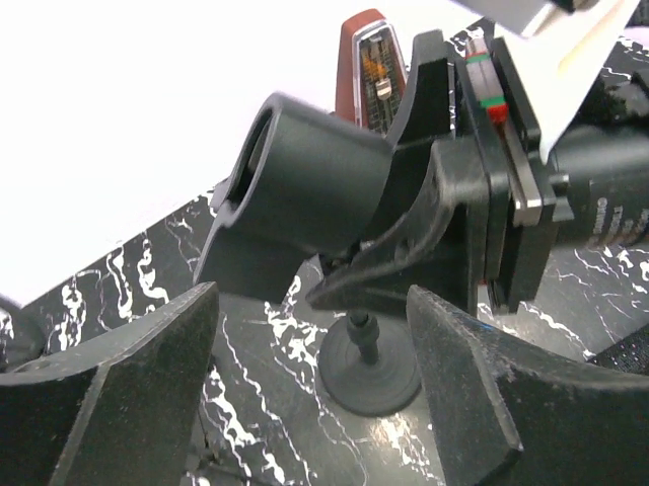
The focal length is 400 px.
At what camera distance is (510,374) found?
0.238ft

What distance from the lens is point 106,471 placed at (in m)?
0.075

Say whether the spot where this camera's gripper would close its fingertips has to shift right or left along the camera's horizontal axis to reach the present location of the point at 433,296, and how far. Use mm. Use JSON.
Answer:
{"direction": "right", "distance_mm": 40}

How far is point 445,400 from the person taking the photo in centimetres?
10.7

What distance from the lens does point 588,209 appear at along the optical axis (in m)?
0.129

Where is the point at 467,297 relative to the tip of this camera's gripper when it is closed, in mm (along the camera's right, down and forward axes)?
(59, 1, 1)

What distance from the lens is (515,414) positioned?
0.230ft

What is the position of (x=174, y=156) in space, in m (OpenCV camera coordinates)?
(-0.184, -0.117, 0.513)

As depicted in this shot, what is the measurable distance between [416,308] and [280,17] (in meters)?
0.440

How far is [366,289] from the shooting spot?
6.96 inches

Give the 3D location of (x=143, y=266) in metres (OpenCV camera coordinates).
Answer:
(-0.233, 0.028, 0.531)

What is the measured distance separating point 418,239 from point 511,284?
0.144 feet

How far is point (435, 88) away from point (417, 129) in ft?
0.059

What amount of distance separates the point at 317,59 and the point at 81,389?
1.763ft

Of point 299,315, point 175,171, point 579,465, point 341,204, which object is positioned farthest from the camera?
point 175,171

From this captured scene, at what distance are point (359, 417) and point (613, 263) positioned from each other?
1.004ft

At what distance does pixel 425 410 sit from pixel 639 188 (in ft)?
1.021

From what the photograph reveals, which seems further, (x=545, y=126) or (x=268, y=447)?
(x=268, y=447)

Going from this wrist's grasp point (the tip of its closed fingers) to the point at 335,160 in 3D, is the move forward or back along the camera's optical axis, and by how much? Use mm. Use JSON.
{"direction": "back", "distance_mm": 22}

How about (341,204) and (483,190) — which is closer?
(483,190)

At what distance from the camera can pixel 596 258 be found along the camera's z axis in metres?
0.414

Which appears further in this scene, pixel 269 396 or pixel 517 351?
pixel 269 396

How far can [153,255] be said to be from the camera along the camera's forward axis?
0.537m

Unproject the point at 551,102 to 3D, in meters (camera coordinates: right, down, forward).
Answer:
(0.062, -0.038, 0.105)

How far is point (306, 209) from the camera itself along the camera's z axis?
13.2 centimetres

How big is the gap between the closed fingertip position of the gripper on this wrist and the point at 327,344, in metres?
0.293

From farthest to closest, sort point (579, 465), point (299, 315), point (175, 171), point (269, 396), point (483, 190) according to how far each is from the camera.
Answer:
point (175, 171) → point (299, 315) → point (269, 396) → point (483, 190) → point (579, 465)
